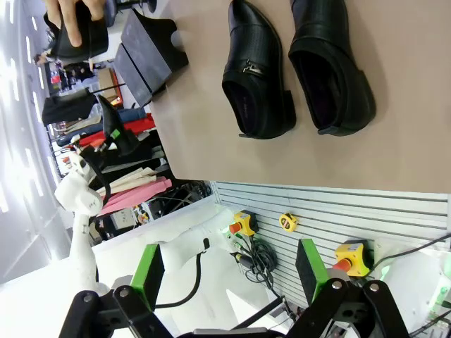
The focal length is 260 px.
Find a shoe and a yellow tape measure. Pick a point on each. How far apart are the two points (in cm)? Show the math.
Shoe: pixel (329, 94), depth ≈ 32.6 cm
Yellow tape measure: pixel (289, 222), depth ≈ 76.8 cm
Gap across the image ≈ 26.8 cm
Depth gap = 76.8 - 32.6 = 44.2 cm
Total distance = sqrt(gap across the image^2 + depth gap^2) = sqrt(26.8^2 + 44.2^2) = 51.7 cm
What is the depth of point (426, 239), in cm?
40.1
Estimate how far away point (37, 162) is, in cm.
397.6
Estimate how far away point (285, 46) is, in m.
0.398
